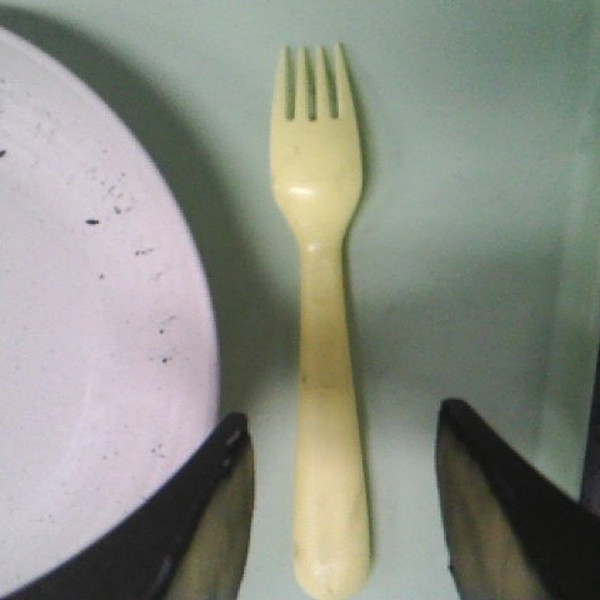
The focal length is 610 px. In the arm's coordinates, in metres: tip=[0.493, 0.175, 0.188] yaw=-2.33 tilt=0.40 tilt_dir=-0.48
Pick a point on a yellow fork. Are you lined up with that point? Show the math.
Yellow fork: pixel (320, 325)
Spot straight below the gripper: (378, 398)
Error right in the image ≈ -0.015 m
Error up in the image ≈ 0.022 m
Image right, in the arm's axes = (cos(yaw), sin(yaw)) = (cos(-2.33), sin(-2.33)) = (-0.688, -0.725)
Image up, in the arm's axes = (-sin(yaw), cos(yaw)) = (0.725, -0.688)
Move = error right · image right + error up · image up = -0.015 · (-0.688, -0.725) + 0.022 · (0.725, -0.688) = (0.026, -0.004) m
Target = tip + move = (0.493, 0.175) + (0.026, -0.004) = (0.519, 0.171) m
Length of the move = √(0.026² + (-0.004)²) = 0.026 m
Lined up (within 0.02 m)? 0.026 ≥ 0.02, so no
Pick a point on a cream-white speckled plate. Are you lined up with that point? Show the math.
Cream-white speckled plate: pixel (56, 325)
Spot straight below the gripper: (378, 398)
Error right in the image ≈ -0.093 m
Error up in the image ≈ 0.024 m
Image right, in the arm's axes = (cos(yaw), sin(yaw)) = (cos(-2.33), sin(-2.33)) = (-0.688, -0.725)
Image up, in the arm's axes = (-sin(yaw), cos(yaw)) = (0.725, -0.688)
Move = error right · image right + error up · image up = -0.093 · (-0.688, -0.725) + 0.024 · (0.725, -0.688) = (0.081, 0.051) m
Target = tip + move = (0.493, 0.175) + (0.081, 0.051) = (0.574, 0.226) m
Length of the move = √(0.081² + 0.051²) = 0.096 m
Lined up (within 0.02 m)? 0.096 ≥ 0.02, so no
